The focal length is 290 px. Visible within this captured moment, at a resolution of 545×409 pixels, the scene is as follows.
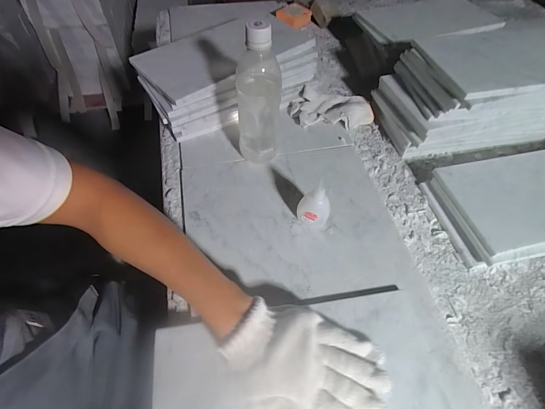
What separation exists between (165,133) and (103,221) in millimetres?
301

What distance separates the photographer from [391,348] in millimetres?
333

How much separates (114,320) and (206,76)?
38.8 cm

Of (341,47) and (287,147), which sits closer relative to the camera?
(287,147)

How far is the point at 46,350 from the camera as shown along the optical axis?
0.300m

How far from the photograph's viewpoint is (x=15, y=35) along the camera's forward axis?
4.515ft

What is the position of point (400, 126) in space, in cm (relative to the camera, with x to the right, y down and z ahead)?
(22.9, -14.0, 52.3)

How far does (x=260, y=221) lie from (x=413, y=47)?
1.269 ft

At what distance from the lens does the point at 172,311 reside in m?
0.371

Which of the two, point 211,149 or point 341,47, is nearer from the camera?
point 211,149

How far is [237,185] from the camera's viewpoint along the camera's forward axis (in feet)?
1.525

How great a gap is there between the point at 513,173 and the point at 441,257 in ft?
0.654

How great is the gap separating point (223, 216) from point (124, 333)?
20.4 centimetres

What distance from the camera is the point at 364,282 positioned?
1.263ft

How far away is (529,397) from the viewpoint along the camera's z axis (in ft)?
1.082

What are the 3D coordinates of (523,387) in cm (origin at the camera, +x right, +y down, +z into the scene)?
(28.8, 21.0, 33.5)

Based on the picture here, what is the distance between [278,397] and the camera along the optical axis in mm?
280

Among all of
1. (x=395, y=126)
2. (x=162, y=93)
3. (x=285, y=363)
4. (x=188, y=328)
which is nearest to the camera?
(x=285, y=363)

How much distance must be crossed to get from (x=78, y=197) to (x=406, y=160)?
1.645 ft

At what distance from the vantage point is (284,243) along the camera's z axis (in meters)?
0.413

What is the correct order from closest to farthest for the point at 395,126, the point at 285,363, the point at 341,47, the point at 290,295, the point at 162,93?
the point at 285,363 → the point at 290,295 → the point at 162,93 → the point at 395,126 → the point at 341,47

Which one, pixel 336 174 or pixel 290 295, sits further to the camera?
pixel 336 174

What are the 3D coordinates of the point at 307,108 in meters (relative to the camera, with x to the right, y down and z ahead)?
(0.069, -0.187, 0.569)
